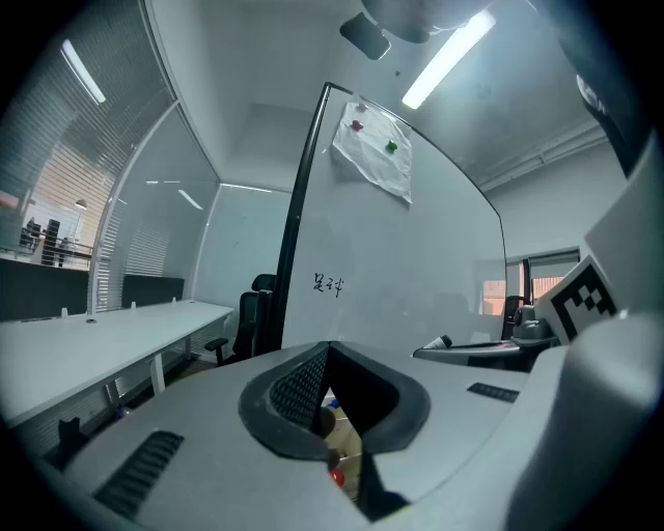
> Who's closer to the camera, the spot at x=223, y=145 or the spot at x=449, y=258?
the spot at x=449, y=258
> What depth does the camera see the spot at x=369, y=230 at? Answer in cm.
approx. 27.1 cm
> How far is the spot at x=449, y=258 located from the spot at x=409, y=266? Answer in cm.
approx. 17.1 cm
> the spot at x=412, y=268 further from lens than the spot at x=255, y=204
no
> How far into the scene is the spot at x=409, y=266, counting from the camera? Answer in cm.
approx. 29.8 cm
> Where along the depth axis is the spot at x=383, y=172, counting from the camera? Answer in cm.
approx. 29.8 cm
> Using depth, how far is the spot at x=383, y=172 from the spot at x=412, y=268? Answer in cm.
approx. 21.3 cm
